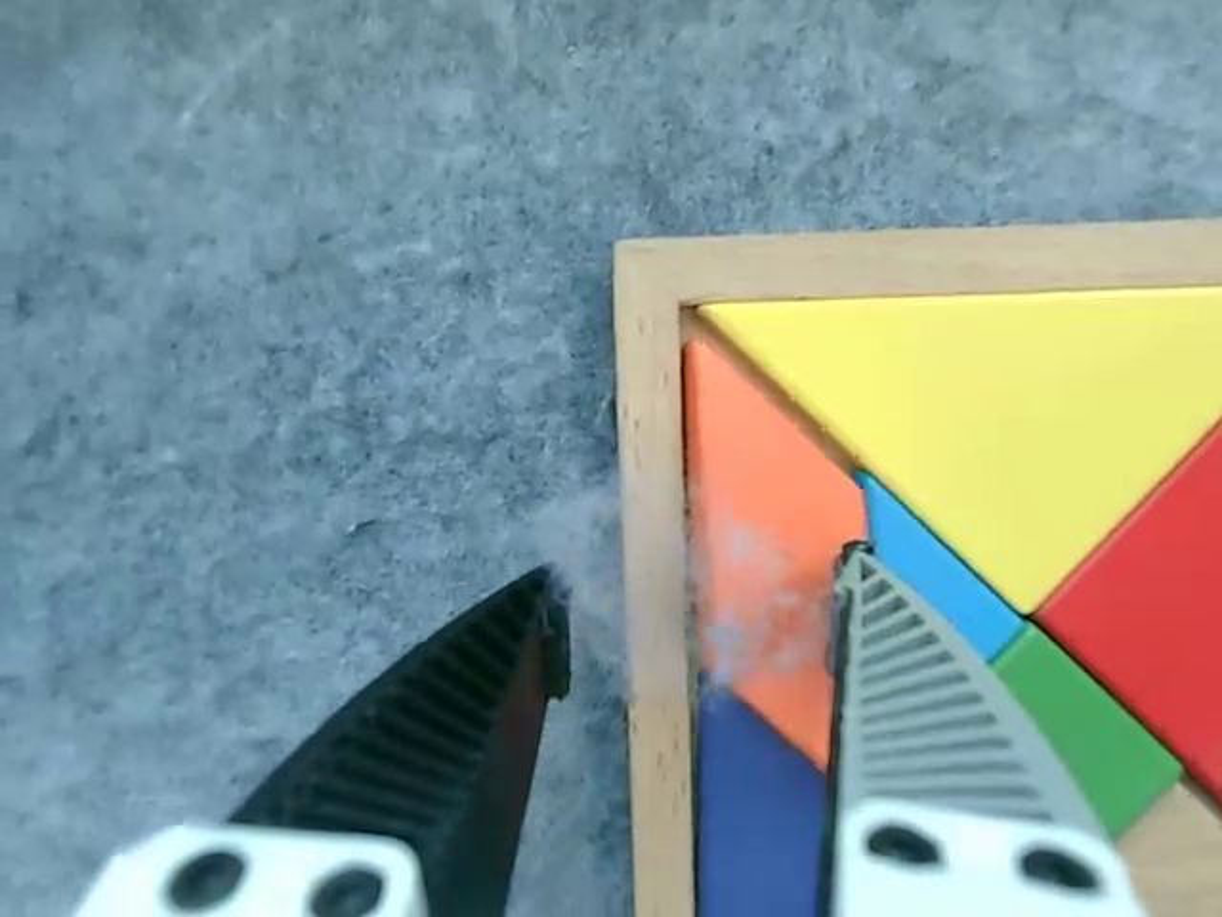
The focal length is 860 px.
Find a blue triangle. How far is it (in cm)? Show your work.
Pixel: (909, 549)
Edges: (867, 509), (1007, 642)
Size in pixels = sqrt((1007 - 867)**2 + (642 - 509)**2) = 193 px
Real size ~ 3.0 cm
Depth = focal length * real size / size in pixels = 860 * 3.0 / 193 = 13.4 cm
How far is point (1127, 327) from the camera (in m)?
0.127
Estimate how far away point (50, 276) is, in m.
0.133
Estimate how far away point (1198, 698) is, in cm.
13.2
